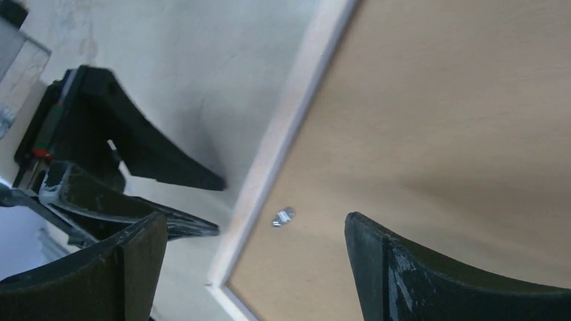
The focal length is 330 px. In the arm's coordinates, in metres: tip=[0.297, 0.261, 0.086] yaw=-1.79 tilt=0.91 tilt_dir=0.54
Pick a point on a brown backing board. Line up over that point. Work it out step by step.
Brown backing board: pixel (431, 149)
Where the gripper would land: (327, 187)
Offset right in the image ~ 0.052 m
Offset up in the image ~ 0.029 m
Image right, in the arm's axes = (cos(yaw), sin(yaw)) = (cos(-1.79), sin(-1.79)) = (-0.217, -0.976)
Image up, in the arm's axes = (-sin(yaw), cos(yaw)) = (0.976, -0.217)
Move = offset right * image right + offset up * image up = 0.052 * (-0.217, -0.976) + 0.029 * (0.976, -0.217) = (0.017, -0.057) m
New position = tip + move = (0.297, 0.261) + (0.017, -0.057) = (0.314, 0.204) m
Distance to move = sqrt(0.017**2 + (-0.057)**2) = 0.059 m
Lined up before the move (within 0.02 m)? 0.059 >= 0.02, so no
